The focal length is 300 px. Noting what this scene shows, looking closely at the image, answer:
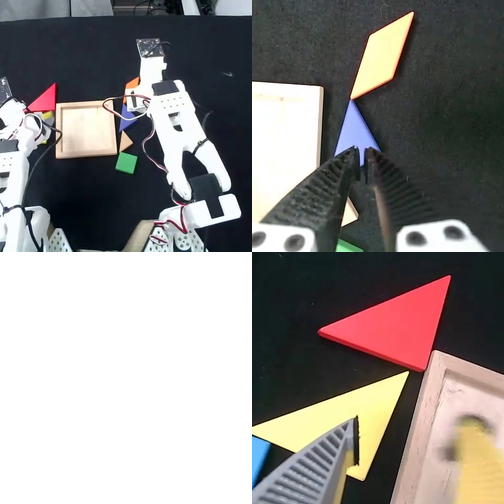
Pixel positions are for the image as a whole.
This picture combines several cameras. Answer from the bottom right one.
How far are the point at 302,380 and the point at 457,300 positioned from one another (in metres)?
0.112

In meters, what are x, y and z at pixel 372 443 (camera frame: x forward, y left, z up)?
(0.164, 0.003, -0.036)

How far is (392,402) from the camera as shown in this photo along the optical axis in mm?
170

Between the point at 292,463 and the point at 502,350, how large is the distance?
155 mm

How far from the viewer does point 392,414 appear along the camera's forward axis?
17.6cm

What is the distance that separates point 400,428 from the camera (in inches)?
6.92

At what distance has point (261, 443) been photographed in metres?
0.151

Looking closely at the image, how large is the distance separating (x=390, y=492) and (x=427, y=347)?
8.7 centimetres

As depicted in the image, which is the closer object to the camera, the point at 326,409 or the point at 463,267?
the point at 326,409

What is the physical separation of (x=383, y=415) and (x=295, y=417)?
0.156ft

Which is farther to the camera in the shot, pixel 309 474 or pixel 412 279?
pixel 412 279

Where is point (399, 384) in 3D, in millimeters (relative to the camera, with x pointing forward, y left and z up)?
(172, -12, -4)

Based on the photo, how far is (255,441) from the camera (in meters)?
0.151

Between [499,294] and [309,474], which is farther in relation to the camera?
[499,294]

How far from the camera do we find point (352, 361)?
0.581 ft

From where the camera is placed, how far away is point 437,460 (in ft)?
0.572

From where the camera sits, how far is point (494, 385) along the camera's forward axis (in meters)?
0.185

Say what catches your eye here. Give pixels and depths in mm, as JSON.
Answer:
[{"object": "red triangle", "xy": [392, 326], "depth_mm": 178}, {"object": "yellow triangle", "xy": [334, 415], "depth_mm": 162}]
